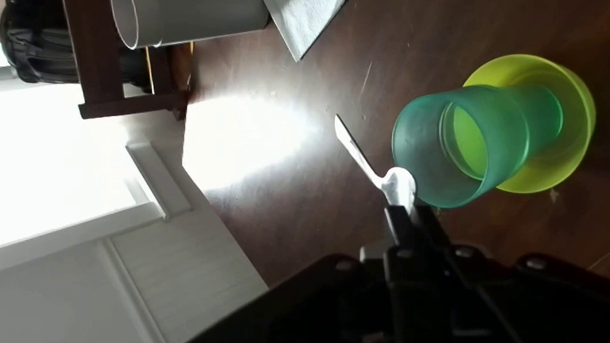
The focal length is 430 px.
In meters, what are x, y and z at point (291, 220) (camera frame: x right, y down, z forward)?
(-0.024, 0.092, 0.810)

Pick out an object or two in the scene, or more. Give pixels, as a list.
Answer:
- silver utensil (398,185)

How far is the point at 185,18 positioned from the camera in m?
0.584

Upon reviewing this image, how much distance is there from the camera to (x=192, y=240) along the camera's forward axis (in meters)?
1.753

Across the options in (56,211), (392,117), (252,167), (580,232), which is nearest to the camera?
(580,232)

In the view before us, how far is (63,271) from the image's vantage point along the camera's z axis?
1519 mm

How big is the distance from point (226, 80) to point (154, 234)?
1.054 meters

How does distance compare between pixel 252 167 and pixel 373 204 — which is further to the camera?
pixel 252 167

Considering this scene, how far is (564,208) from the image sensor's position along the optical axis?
401 mm

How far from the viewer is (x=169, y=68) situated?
98.8 cm

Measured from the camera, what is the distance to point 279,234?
2.833 feet

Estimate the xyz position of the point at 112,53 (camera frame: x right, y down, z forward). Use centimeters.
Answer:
(-38.9, -23.9, 92.1)

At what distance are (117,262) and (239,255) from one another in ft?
1.472

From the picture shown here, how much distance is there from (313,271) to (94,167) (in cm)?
185.1

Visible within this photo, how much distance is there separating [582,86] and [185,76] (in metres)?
0.816

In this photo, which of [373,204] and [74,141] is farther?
[74,141]

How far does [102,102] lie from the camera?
0.951 metres

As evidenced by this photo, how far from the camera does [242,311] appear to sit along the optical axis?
0.333ft
